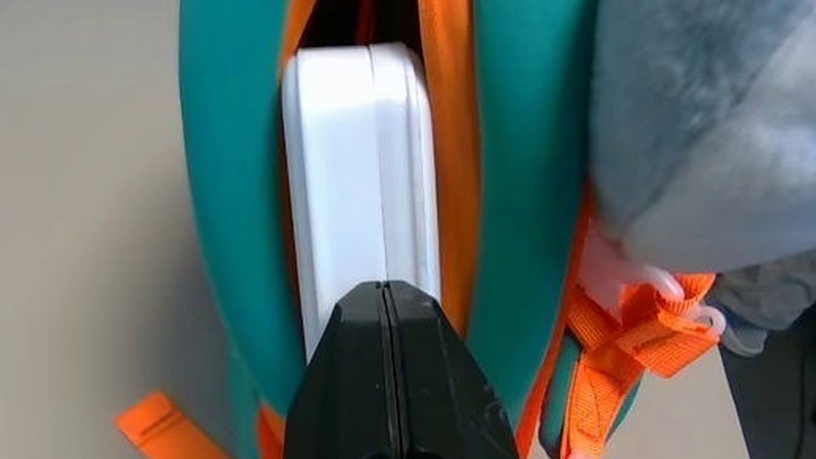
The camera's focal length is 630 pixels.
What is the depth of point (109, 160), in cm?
39.4
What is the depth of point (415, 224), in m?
0.115
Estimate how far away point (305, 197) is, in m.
0.113
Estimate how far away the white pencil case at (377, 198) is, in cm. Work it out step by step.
Real size ~ 2.6 cm
Endpoints: (292, 207), (434, 193)
Apparent size = sqrt((434 - 292)**2 + (207 - 193)**2) = 143 px
Depth = focal length * real size / apparent size = 630 * 2.6 / 143 = 11.5 cm
